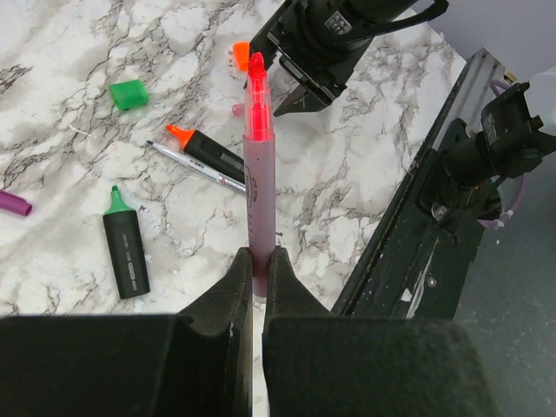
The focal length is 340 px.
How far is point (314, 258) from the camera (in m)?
0.37
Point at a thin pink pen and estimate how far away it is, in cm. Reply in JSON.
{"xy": [261, 174], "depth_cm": 12.1}
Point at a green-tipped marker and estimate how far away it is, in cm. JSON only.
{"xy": [126, 248], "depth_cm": 28.6}
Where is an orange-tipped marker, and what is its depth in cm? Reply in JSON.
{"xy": [208, 154], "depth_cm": 34.4}
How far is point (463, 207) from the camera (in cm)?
47.8
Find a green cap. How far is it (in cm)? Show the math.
Position in the image: (129, 94)
Edge pixels: (112, 98), (147, 90)
Size in the image = √((147 - 112)² + (98 - 90)²) = 36 px
True size ≈ 3.4 cm
Depth = focal length · true size / size in the image = 340 · 3.4 / 36 = 32.1 cm
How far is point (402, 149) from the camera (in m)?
0.48
